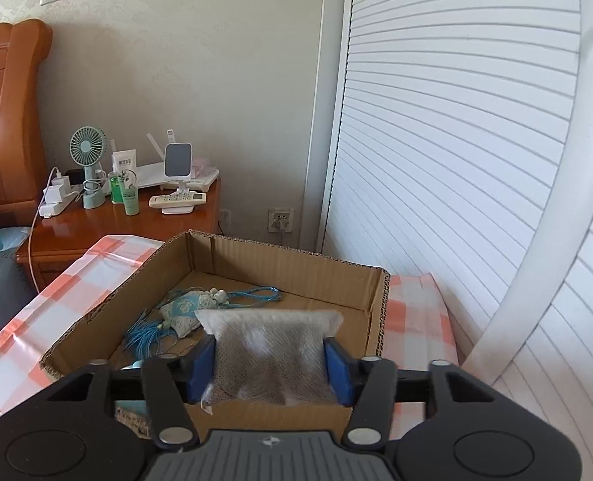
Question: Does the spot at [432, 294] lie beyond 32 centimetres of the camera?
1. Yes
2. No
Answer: 1.

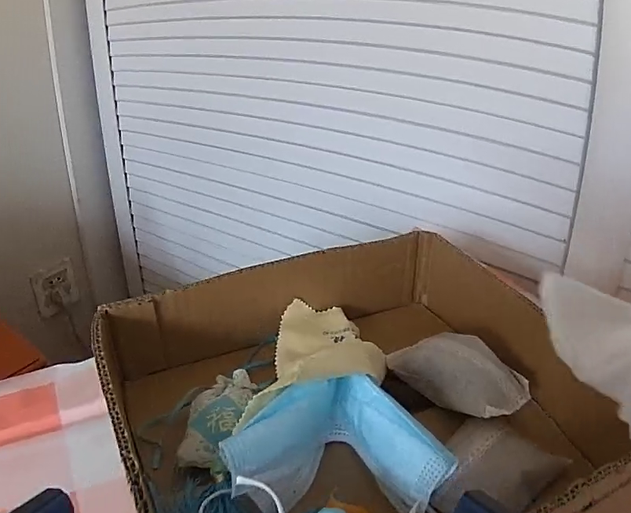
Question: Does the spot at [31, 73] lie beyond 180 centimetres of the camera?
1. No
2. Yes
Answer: 1.

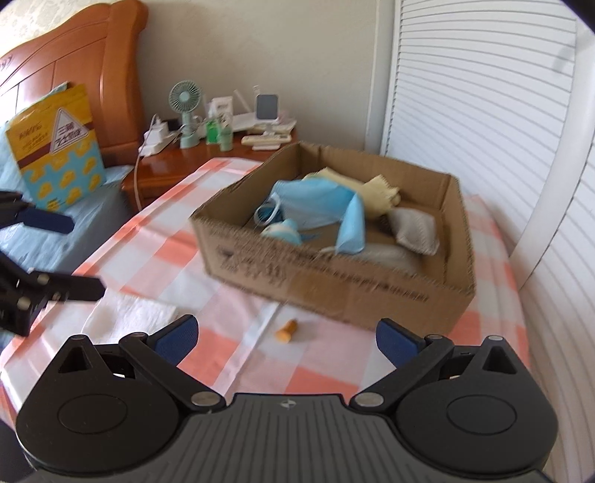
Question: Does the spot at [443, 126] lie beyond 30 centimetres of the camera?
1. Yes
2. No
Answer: 1.

